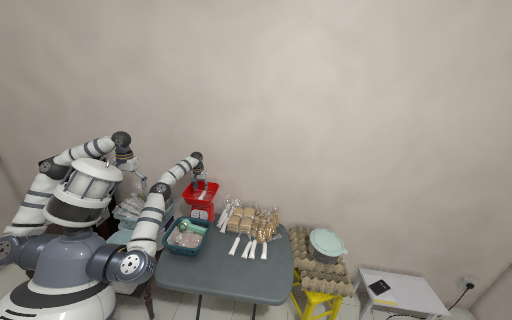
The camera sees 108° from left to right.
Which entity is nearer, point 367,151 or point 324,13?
point 324,13

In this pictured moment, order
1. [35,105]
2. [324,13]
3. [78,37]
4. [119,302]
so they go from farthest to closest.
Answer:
[119,302]
[35,105]
[78,37]
[324,13]

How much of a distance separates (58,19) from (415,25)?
1.792 m

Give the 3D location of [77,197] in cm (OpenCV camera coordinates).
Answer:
(-54.7, 11.5, 57.4)

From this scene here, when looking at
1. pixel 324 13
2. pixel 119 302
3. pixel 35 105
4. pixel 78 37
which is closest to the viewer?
pixel 324 13

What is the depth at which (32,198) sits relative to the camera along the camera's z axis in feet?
2.244

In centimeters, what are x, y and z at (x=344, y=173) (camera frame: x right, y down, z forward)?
(56.1, 8.6, 118.8)

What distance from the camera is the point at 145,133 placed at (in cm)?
121.1

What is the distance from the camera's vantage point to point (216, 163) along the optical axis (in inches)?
49.12

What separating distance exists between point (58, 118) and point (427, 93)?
2.195 m

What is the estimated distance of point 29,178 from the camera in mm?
1459

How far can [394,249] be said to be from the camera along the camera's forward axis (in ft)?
4.560

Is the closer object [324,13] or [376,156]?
[324,13]

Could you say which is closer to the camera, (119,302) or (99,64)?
(99,64)

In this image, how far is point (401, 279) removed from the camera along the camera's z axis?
56.05 inches

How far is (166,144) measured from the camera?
122.8 cm

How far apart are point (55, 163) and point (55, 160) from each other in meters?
0.012

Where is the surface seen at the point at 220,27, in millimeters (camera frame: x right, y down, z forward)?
(-178, -664, 939)

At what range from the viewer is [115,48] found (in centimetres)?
102.5

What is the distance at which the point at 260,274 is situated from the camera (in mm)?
976

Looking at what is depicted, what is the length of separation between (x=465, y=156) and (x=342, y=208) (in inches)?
28.88

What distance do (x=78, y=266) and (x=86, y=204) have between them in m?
0.205

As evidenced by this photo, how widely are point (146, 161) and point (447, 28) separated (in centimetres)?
179.5
